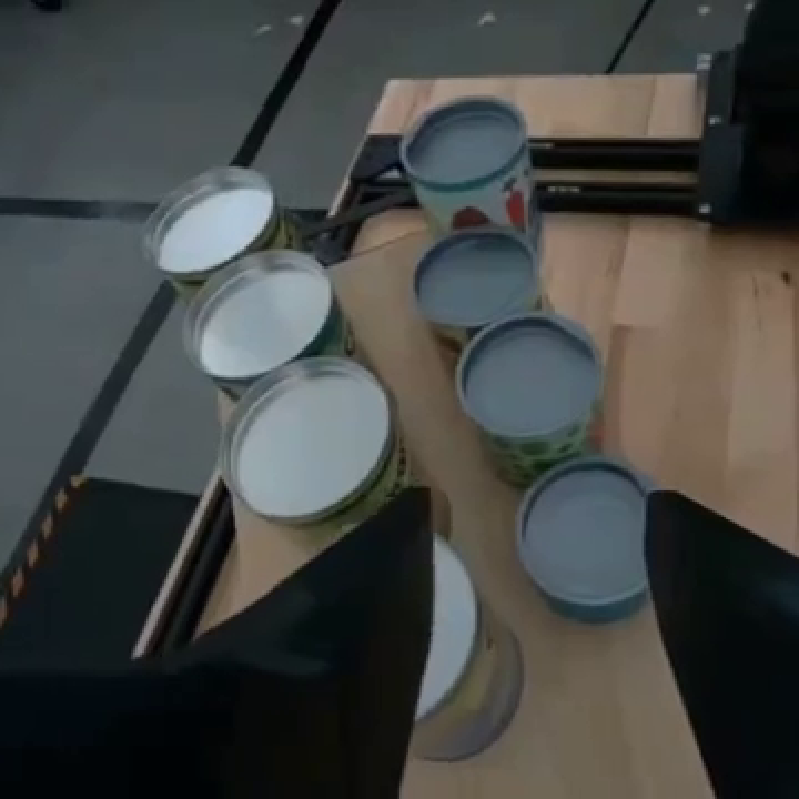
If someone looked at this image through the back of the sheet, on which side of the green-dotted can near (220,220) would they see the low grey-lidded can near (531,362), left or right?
left
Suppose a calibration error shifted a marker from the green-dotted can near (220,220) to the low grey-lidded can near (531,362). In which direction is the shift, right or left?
right
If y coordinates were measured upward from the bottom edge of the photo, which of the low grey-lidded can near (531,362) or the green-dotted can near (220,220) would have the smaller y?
the low grey-lidded can
